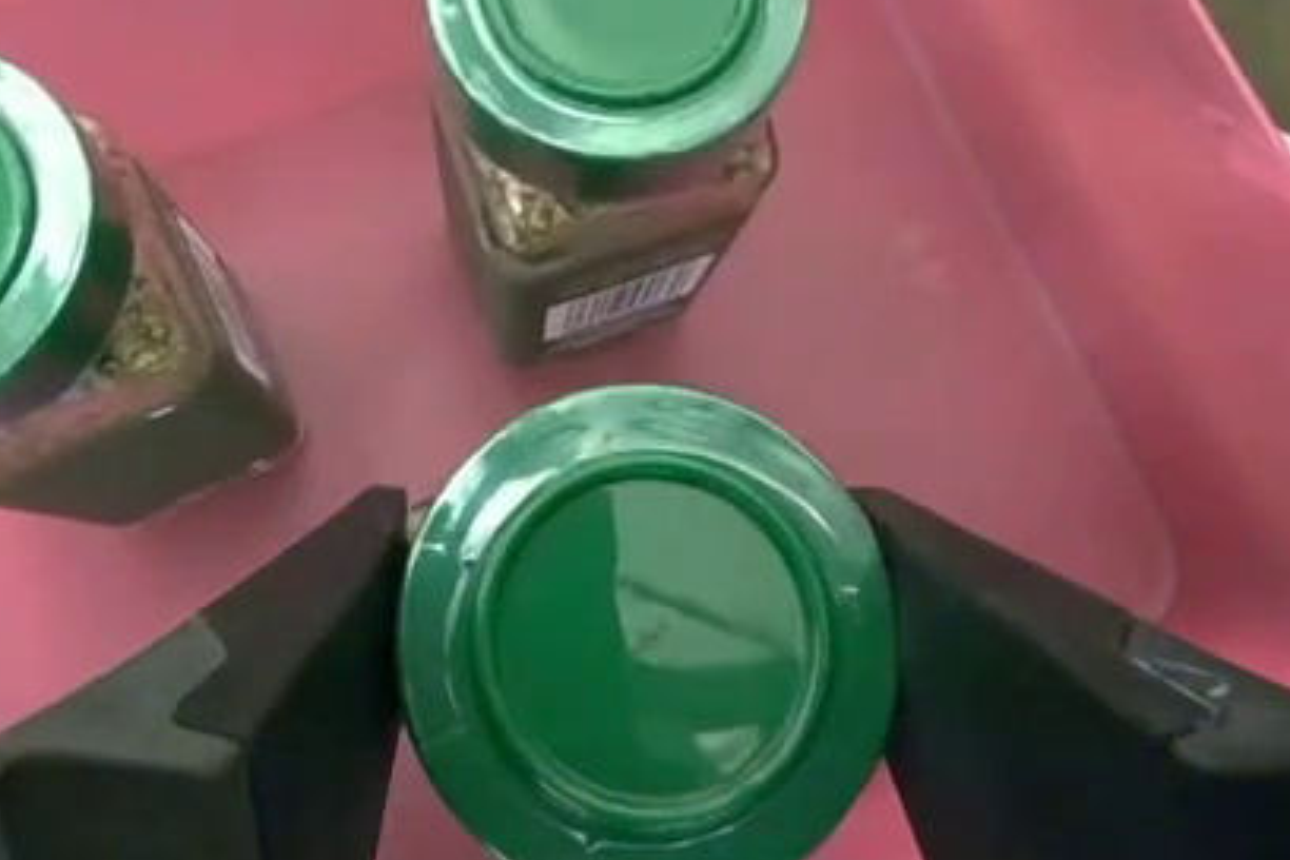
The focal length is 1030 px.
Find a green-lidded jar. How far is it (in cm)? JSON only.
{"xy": [643, 633], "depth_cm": 8.8}
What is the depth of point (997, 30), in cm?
21.5
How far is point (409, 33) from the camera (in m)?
0.215
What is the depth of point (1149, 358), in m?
0.212
